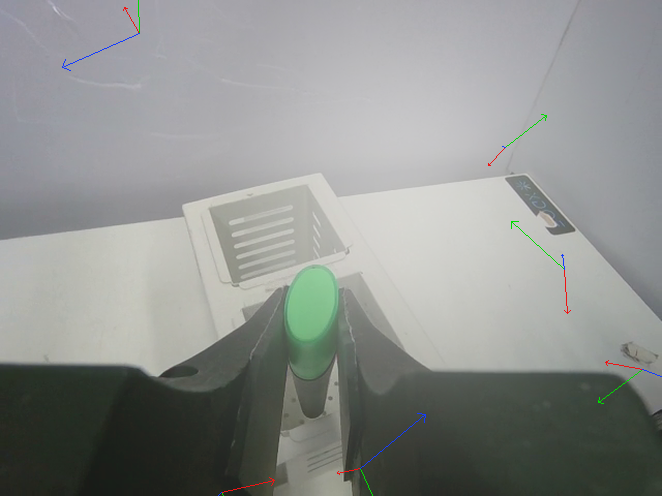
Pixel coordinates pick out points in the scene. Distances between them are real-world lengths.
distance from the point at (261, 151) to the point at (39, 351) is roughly 0.289 m
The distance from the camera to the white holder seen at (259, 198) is 0.295 m.
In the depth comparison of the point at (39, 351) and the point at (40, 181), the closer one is the point at (39, 351).
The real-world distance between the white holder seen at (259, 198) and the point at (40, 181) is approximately 0.287 m.
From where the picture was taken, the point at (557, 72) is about 0.473 m away.
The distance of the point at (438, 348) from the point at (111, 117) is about 0.382 m.
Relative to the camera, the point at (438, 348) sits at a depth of 0.363 m.
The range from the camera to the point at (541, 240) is 0.465 m.
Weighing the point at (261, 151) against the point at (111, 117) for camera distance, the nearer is the point at (111, 117).
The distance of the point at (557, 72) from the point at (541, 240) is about 0.200 m.
